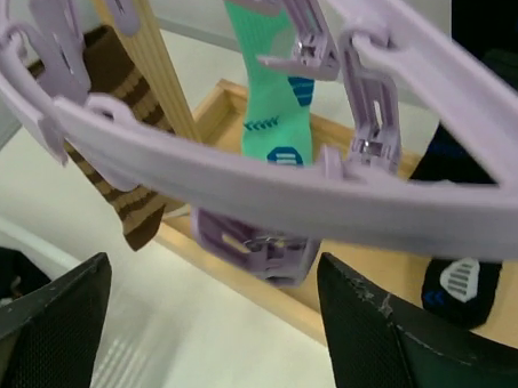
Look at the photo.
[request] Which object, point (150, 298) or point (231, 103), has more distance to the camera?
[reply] Point (231, 103).
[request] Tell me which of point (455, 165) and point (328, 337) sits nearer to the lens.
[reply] Point (328, 337).
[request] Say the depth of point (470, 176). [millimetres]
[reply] Roughly 484 mm.
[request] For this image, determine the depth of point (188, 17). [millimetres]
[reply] Roughly 761 mm.
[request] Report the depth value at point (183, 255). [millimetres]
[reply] Roughly 533 mm.
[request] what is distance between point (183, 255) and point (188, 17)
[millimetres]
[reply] Roughly 441 mm.
